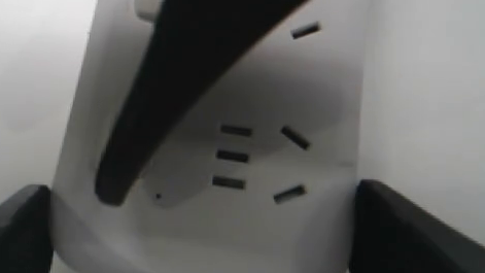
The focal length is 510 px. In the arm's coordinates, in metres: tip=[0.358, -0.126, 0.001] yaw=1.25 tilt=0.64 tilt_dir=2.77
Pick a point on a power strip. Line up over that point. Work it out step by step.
Power strip: at (281, 231)
Where the gripper would land: (199, 241)
Error right in the picture: about 0.016 m
Error up in the picture: about 0.002 m
Picture right, in the arm's axes = (cos(yaw), sin(yaw)) = (cos(1.25), sin(1.25)) = (0.315, 0.949)
Picture up, in the arm's axes = (-sin(yaw), cos(yaw)) = (-0.949, 0.315)
Move = error right * picture right + error up * picture up = 0.016 * (0.315, 0.949) + 0.002 * (-0.949, 0.315) = (0.003, 0.016) m
Goal = tip + move = (0.358, -0.126) + (0.003, 0.016) = (0.361, -0.110) m
Distance to move = sqrt(0.003^2 + 0.016^2) = 0.016 m
Already lined up (within 0.02 m)? 0.016 < 0.02, so yes
